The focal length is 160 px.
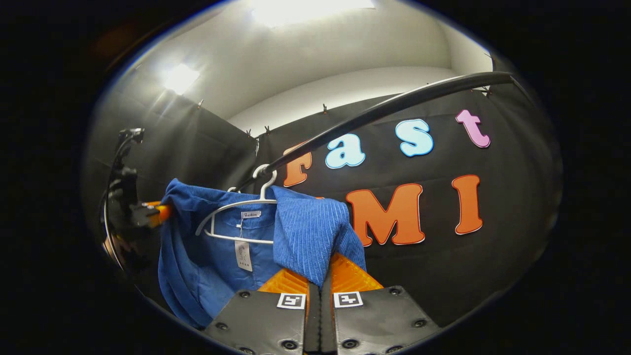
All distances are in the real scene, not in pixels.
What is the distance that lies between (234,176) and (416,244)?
1298 mm

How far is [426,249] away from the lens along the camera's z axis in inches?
21.33

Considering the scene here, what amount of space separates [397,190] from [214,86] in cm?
246.8

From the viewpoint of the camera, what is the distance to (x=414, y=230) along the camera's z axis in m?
0.59

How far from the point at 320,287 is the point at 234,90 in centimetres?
248.1

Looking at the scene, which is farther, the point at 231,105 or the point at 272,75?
the point at 231,105

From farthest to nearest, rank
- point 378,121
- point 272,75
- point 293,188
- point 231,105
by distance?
1. point 231,105
2. point 272,75
3. point 293,188
4. point 378,121

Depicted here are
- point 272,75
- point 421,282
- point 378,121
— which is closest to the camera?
point 421,282

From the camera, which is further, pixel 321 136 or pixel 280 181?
pixel 280 181

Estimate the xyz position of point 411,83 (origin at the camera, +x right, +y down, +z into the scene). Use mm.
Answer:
(739, -869, 833)

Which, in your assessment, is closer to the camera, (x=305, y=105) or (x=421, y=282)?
(x=421, y=282)

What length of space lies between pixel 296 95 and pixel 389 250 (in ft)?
6.01

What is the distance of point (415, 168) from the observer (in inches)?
26.20

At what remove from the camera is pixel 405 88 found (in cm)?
85.4

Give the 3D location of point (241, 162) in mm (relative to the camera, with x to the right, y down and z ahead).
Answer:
(-631, -178, 1207)

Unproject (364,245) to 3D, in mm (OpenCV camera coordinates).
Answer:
(237, 366, 705)

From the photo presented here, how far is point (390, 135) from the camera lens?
2.588ft

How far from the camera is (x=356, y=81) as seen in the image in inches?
45.68

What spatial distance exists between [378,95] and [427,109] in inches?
16.43

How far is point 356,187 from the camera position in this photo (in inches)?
31.62

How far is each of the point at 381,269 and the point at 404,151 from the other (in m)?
0.69

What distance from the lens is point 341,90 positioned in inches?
47.87

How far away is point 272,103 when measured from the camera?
1718 millimetres
